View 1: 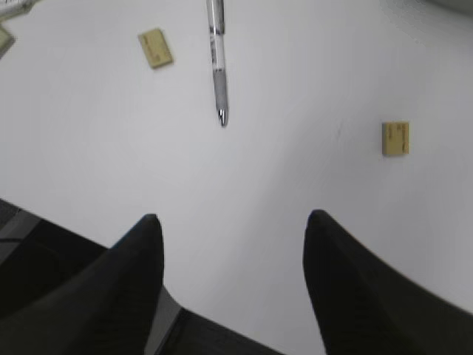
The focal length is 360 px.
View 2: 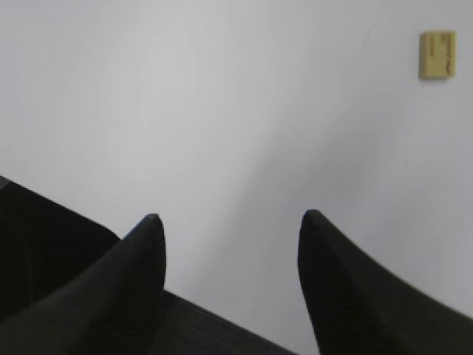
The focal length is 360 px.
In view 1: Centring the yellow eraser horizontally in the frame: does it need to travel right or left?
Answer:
right
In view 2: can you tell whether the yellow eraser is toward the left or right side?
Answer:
right
